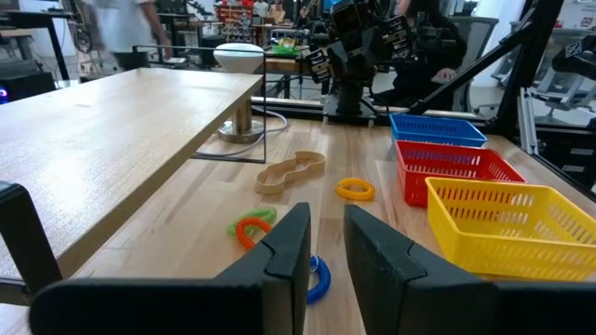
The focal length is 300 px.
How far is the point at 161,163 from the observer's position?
0.266 meters

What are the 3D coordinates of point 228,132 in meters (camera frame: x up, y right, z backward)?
(0.066, -0.126, -0.532)

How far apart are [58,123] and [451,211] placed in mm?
469

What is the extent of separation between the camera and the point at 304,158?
0.467 metres

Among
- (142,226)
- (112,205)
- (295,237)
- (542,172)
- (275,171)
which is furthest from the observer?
(542,172)

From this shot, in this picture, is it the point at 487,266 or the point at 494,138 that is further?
the point at 494,138

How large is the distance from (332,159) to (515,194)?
9.44 inches

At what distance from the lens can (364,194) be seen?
0.377 meters

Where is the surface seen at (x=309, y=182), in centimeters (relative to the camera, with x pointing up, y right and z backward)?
(-1.7, 1.3, -40.6)

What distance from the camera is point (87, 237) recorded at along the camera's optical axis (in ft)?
0.608

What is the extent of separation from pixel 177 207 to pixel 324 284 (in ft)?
0.623

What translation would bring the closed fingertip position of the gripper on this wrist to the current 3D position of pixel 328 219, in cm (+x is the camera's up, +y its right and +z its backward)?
(-3.6, 2.1, -23.0)

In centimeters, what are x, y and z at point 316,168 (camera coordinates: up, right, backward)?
(0.2, 2.3, -43.3)

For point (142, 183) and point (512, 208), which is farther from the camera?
point (512, 208)

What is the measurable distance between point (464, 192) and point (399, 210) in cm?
8.4

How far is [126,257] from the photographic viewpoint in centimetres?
27.3

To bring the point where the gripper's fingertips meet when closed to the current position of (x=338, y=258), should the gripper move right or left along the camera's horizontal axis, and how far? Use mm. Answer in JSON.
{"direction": "right", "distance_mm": 27}

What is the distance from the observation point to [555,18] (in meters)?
0.585

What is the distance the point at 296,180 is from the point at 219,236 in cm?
14.0

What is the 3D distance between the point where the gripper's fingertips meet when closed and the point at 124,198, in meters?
0.175

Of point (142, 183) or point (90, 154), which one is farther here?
point (90, 154)

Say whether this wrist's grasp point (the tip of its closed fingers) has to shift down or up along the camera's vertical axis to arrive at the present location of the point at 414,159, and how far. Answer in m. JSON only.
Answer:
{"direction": "up", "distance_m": 0.036}

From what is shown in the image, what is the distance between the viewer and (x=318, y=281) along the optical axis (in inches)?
10.25

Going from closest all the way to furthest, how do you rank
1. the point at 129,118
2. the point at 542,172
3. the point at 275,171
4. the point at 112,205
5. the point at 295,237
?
the point at 295,237 < the point at 112,205 < the point at 129,118 < the point at 275,171 < the point at 542,172

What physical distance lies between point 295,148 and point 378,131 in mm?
186

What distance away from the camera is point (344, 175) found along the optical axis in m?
0.430

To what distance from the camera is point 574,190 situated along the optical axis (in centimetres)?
43.8
